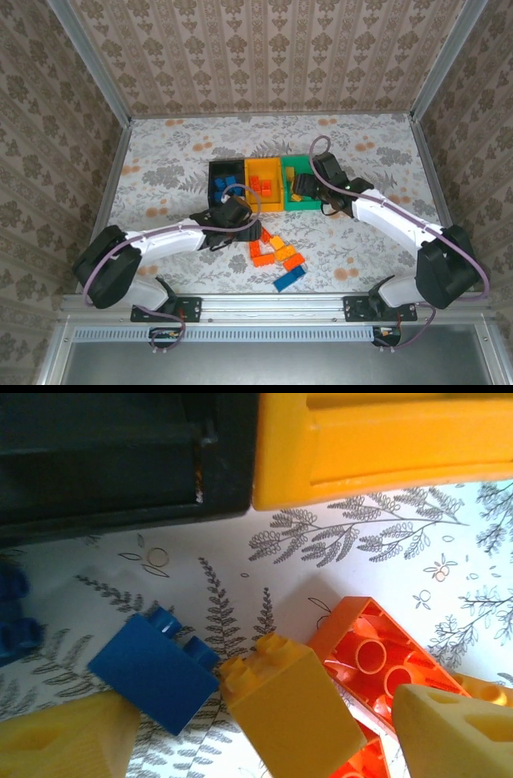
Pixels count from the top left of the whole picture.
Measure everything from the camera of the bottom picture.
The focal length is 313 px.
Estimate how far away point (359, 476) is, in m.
0.099
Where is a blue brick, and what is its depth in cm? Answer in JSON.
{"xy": [152, 670], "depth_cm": 8.6}
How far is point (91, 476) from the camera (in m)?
0.075
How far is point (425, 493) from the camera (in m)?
0.147
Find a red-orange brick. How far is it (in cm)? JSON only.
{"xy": [385, 666], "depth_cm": 11.9}
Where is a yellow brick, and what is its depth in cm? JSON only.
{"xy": [289, 710], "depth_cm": 9.5}
